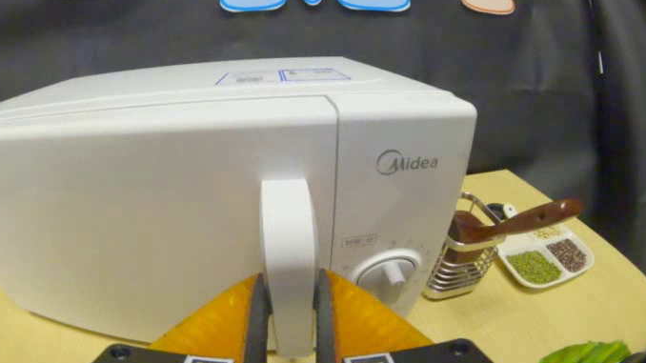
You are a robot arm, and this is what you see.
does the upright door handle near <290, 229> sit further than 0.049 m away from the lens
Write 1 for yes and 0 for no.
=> 1
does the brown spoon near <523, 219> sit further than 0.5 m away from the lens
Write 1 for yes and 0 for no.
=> 0
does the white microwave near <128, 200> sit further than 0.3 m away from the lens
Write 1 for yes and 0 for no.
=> 0
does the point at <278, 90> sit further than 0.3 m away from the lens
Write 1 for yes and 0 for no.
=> 0
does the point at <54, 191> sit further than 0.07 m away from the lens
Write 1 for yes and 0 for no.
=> 1
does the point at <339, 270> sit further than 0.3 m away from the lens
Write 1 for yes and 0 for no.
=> 0
